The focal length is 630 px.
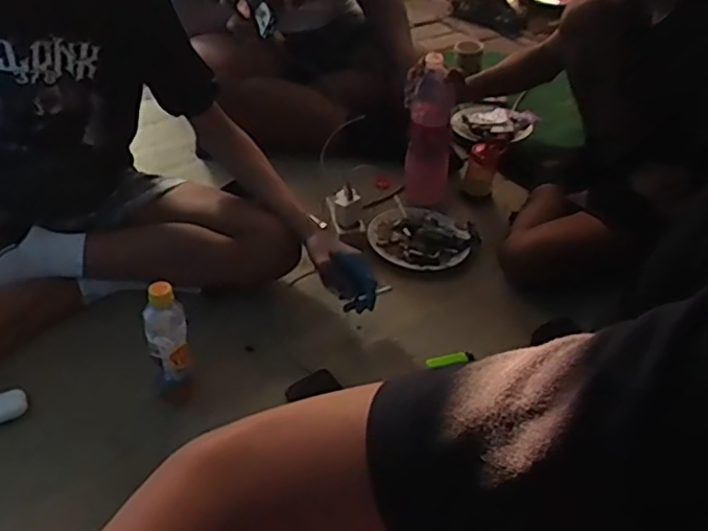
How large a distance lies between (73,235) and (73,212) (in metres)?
0.054

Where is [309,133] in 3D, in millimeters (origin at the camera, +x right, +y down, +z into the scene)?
(-104, -309, 1484)

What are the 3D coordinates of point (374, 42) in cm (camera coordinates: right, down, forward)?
(5.2, -56.8, 161.5)

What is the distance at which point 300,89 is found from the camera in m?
1.455

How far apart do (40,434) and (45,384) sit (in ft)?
0.272

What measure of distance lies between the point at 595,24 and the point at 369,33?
0.598m

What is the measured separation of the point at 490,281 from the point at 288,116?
0.631 meters

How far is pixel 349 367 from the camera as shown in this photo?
3.297ft

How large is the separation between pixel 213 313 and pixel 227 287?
5.9cm

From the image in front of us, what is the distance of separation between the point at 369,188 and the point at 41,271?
687mm

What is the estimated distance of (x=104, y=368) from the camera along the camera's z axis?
0.979 metres

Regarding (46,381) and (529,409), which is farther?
(46,381)

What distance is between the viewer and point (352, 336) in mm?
1050

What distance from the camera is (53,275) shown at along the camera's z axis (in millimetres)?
1048

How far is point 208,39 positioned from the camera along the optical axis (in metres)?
1.363

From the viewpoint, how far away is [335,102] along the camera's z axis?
1.480 m

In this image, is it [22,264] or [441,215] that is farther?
[441,215]

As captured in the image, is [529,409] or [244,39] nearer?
[529,409]

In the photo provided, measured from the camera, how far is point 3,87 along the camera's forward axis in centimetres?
95.4

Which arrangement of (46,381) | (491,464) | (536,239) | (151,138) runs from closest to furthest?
(491,464), (46,381), (536,239), (151,138)

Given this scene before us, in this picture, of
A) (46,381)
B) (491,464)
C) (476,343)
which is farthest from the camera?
(476,343)

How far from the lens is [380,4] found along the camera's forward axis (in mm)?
1601

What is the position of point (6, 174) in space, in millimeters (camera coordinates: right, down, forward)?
(-567, -149, 1035)
